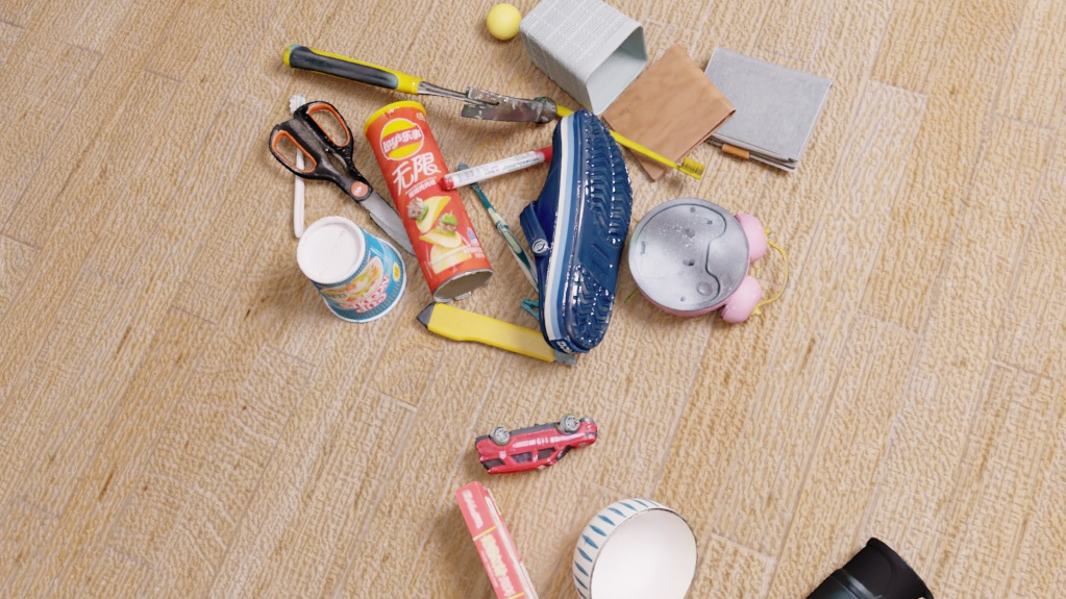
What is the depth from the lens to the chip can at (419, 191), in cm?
101.8
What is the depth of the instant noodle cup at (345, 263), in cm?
98.9
